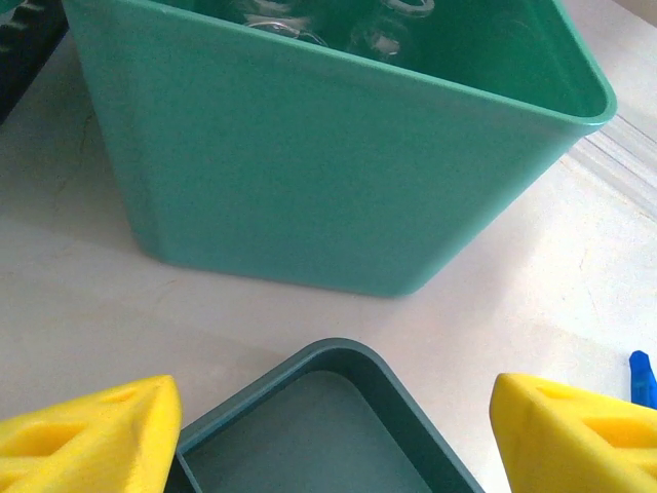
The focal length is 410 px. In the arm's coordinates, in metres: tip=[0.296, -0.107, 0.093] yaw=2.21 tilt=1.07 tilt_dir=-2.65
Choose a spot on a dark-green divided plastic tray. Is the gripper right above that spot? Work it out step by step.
Dark-green divided plastic tray: pixel (330, 421)
Where the gripper would land: (285, 447)
Error right in the picture ≈ 0.017 m
Error up in the picture ≈ 0.010 m
Picture right, in the arm's axes = (cos(yaw), sin(yaw)) = (cos(2.21), sin(2.21)) = (-0.597, 0.803)
Picture up, in the arm's axes = (-sin(yaw), cos(yaw)) = (-0.803, -0.597)
Move = error right · picture right + error up · picture up = 0.017 · (-0.597, 0.803) + 0.010 · (-0.803, -0.597) = (-0.018, 0.008) m
Goal = tip + move = (0.296, -0.107) + (-0.018, 0.008) = (0.278, -0.099) m
Distance to move = √((-0.018)² + 0.008²) = 0.01970 m
Lined up (within 0.02 m)? 0.01970 < 0.02, so yes
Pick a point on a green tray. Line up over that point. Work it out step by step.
Green tray: pixel (279, 158)
Where the gripper would land: (285, 447)
Error right in the picture ≈ -0.018 m
Error up in the picture ≈ 0.065 m
Picture right, in the arm's axes = (cos(yaw), sin(yaw)) = (cos(2.21), sin(2.21)) = (-0.597, 0.803)
Picture up, in the arm's axes = (-sin(yaw), cos(yaw)) = (-0.803, -0.597)
Move = error right · picture right + error up · picture up = -0.018 · (-0.597, 0.803) + 0.065 · (-0.803, -0.597) = (-0.041, -0.053) m
Goal = tip + move = (0.296, -0.107) + (-0.041, -0.053) = (0.255, -0.160) m
Distance to move = √((-0.041)² + (-0.053)²) = 0.067 m
Lined up before the move (within 0.02 m)? 0.067 ≥ 0.02, so no
